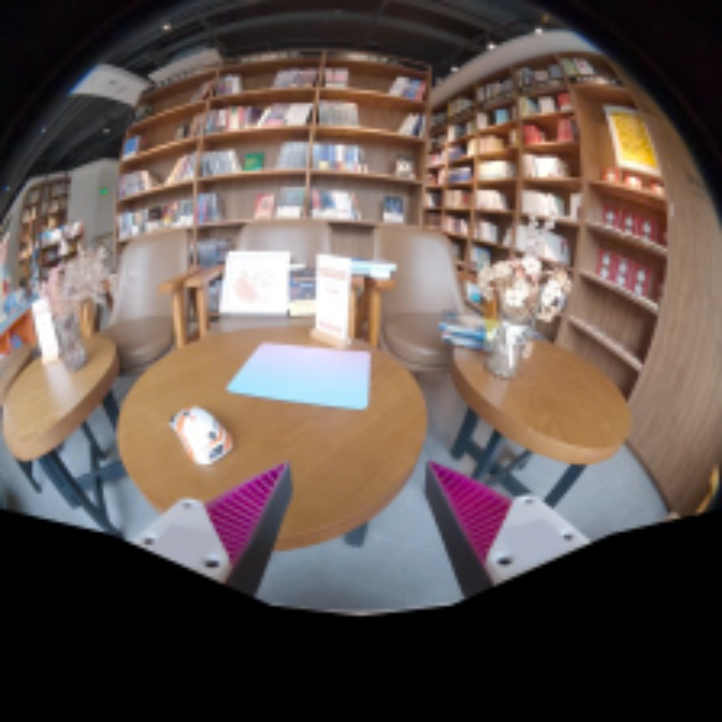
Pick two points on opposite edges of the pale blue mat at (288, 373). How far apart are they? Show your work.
Actual size ≈ 27.0 cm
Endpoints: (238, 369), (370, 382)
Size in the image = sqrt((370 - 238)^2 + (382 - 369)^2) = 133 px
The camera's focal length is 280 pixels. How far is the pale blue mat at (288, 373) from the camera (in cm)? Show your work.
Depth = focal length * actual size / size in the image = 280 * 27.0 / 133 = 56.8 cm
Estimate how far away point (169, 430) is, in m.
0.364
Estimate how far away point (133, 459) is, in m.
0.292
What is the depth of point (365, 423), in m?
0.444
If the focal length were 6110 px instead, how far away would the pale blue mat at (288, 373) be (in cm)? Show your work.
Depth = focal length * actual size / size in the image = 6110 * 27.0 / 133 = 1240.4 cm
